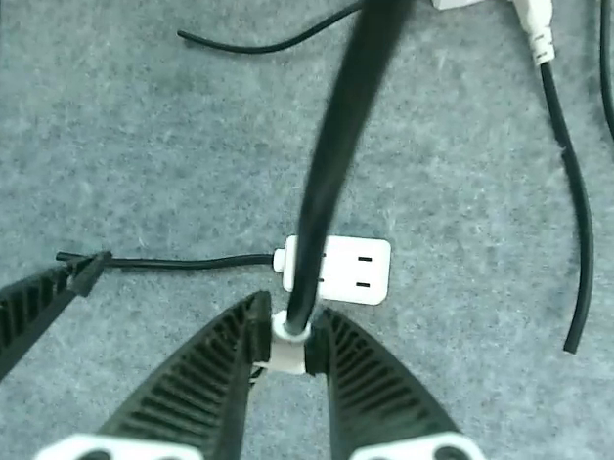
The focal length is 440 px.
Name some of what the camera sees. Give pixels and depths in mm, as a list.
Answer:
- small white plug [285, 353]: 122 mm
- white outlet socket [338, 271]: 199 mm

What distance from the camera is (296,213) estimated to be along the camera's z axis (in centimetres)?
22.4

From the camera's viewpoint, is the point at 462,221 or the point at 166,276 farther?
the point at 166,276

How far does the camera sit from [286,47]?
221mm

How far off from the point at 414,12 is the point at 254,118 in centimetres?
9.2

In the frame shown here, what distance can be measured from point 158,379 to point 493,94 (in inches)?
7.28

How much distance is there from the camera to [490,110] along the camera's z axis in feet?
0.662

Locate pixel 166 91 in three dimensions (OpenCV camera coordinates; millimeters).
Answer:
(-75, -75, 240)

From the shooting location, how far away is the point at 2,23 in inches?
10.48

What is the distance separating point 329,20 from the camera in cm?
21.7

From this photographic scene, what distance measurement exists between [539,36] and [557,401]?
0.528 ft

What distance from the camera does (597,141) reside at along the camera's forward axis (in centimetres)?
19.2

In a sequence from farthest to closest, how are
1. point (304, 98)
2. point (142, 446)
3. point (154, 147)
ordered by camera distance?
point (154, 147), point (304, 98), point (142, 446)

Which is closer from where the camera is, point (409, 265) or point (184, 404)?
point (184, 404)

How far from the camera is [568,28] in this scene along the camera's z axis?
19.4 centimetres

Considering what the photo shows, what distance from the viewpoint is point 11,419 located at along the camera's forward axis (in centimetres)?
26.6

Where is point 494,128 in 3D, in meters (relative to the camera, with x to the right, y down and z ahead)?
(0.086, -0.047, 0.201)

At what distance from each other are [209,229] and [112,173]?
6.5 cm
